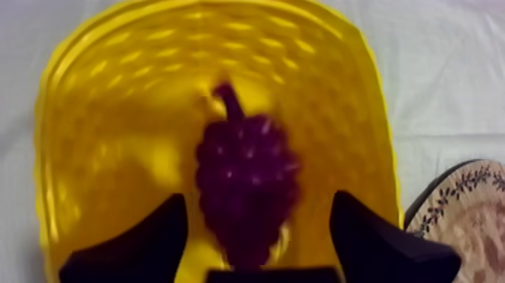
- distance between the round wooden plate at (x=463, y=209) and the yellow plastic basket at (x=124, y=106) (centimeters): 36.3
